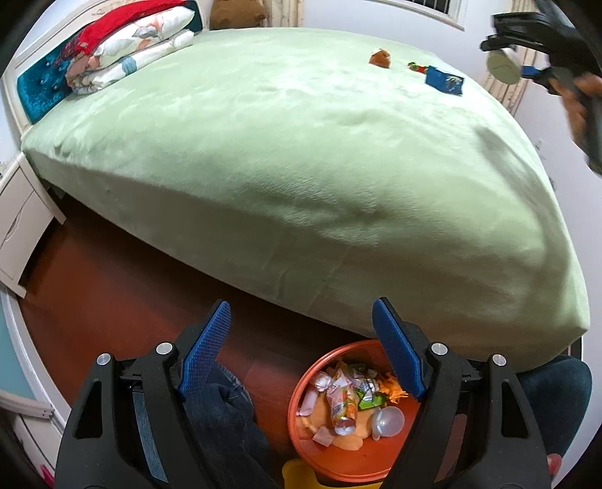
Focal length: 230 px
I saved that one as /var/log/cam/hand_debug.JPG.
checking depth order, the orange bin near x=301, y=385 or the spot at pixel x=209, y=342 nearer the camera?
spot at pixel x=209, y=342
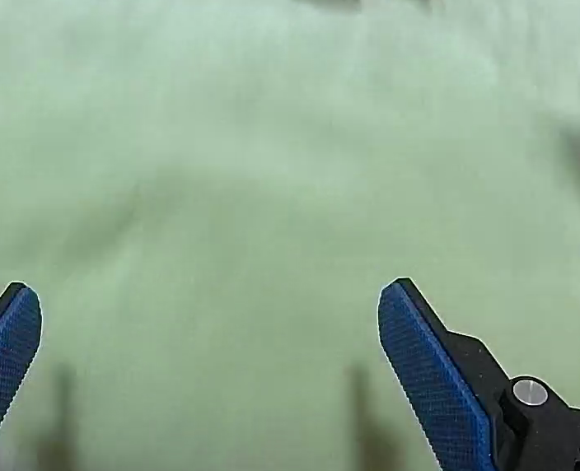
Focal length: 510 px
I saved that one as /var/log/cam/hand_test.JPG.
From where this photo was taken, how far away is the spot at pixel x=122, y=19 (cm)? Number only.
20.5
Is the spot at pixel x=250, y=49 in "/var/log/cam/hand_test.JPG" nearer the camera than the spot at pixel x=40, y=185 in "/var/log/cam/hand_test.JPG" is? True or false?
False
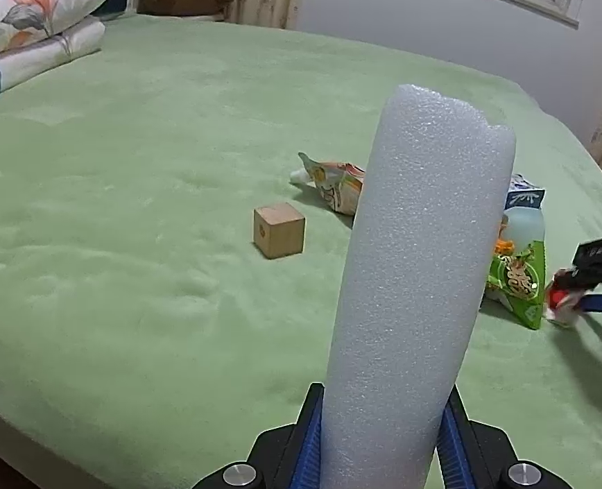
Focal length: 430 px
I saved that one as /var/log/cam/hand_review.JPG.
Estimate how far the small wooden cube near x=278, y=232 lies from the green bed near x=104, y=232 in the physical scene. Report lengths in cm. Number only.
17.2
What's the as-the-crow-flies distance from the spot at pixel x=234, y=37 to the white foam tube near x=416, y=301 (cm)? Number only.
156.3
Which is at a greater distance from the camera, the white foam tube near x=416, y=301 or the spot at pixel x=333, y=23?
spot at pixel x=333, y=23
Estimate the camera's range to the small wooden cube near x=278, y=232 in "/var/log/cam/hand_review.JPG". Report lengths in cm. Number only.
36.2
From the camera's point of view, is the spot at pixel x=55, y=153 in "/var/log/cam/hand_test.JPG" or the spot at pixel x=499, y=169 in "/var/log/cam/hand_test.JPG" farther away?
spot at pixel x=499, y=169 in "/var/log/cam/hand_test.JPG"
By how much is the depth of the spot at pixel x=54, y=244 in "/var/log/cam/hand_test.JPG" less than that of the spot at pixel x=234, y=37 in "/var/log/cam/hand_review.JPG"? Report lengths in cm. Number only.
126.6
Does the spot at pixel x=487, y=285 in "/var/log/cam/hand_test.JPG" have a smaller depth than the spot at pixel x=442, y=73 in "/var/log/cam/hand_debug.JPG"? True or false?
True
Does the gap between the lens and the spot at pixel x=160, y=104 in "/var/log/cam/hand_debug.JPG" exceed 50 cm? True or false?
False
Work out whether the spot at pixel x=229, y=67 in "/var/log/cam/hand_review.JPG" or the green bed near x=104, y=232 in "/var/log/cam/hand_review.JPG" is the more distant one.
spot at pixel x=229, y=67 in "/var/log/cam/hand_review.JPG"
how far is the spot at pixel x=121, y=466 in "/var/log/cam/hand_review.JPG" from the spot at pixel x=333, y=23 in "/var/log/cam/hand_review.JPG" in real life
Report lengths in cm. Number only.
244.9
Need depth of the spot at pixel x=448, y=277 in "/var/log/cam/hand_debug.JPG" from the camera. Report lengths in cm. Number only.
16.5
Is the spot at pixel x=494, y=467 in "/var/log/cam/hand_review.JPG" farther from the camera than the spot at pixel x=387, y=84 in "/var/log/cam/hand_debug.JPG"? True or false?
False
